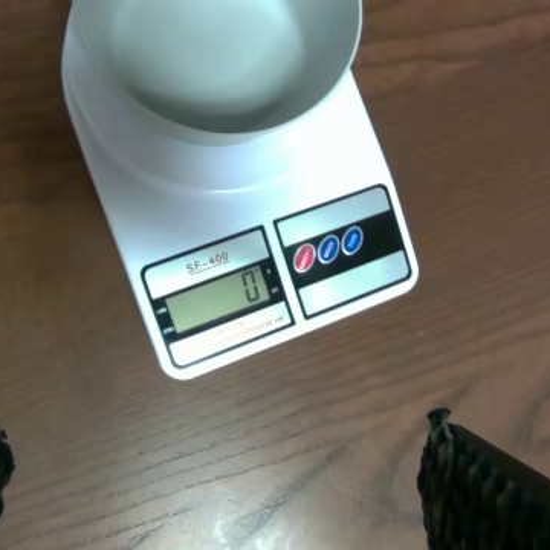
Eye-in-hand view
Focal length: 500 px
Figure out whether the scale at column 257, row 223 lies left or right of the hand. right
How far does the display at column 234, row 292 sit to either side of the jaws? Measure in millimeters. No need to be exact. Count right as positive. 8
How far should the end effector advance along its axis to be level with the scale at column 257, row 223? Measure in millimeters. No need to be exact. 173
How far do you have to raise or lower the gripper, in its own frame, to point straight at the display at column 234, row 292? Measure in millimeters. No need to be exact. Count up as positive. -49
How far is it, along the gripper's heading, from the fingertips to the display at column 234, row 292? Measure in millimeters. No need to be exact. 156
